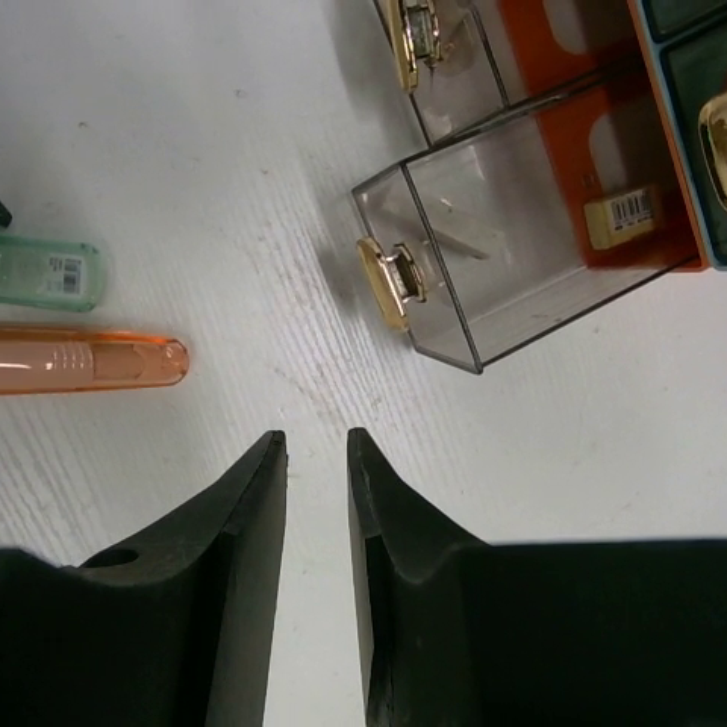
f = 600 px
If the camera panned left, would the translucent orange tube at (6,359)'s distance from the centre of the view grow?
No
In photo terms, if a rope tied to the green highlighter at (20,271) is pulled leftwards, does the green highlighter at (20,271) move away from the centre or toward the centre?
Away from the centre
